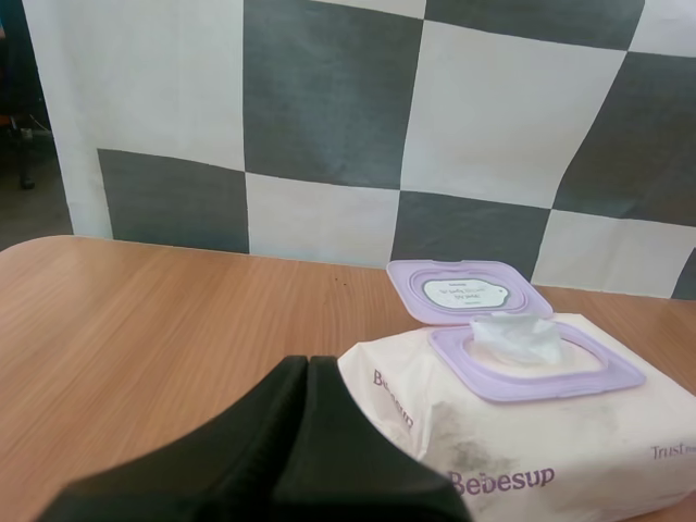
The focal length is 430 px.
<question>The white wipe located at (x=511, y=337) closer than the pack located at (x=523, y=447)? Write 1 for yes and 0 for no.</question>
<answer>0</answer>
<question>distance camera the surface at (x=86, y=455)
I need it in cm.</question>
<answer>around 23.9 centimetres</answer>
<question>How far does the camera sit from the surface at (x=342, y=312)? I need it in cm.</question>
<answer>around 39.0 centimetres</answer>
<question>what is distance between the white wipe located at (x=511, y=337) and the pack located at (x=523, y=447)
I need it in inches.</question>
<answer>around 2.2 inches</answer>
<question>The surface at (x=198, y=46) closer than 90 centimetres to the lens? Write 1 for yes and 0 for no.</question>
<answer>1</answer>
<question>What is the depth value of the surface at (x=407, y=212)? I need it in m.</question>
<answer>around 0.432 metres</answer>
